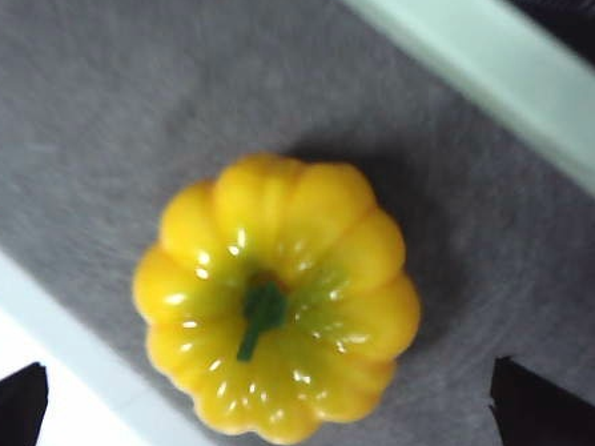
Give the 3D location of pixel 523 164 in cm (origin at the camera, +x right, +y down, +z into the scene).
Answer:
(7.0, -1.8, 19.0)

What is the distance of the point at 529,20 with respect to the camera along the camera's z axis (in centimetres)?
13.7

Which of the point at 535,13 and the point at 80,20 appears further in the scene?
the point at 80,20

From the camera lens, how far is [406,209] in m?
0.198

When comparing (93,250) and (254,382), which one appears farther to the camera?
(93,250)

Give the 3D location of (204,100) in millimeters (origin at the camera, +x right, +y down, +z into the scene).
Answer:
(-32, -42, 206)

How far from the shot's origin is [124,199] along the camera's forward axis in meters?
0.214

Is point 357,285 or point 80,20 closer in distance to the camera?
point 357,285

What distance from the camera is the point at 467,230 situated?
19.5 centimetres

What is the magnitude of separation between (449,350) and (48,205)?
152mm

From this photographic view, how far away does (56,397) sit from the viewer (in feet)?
0.738

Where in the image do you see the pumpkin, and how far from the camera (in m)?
(274, 296), 0.165 m

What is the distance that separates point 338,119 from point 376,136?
1.3cm

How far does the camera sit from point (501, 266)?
193 millimetres

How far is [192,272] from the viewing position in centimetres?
16.7

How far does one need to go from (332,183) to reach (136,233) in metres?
0.085

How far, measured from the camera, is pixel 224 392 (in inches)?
6.51
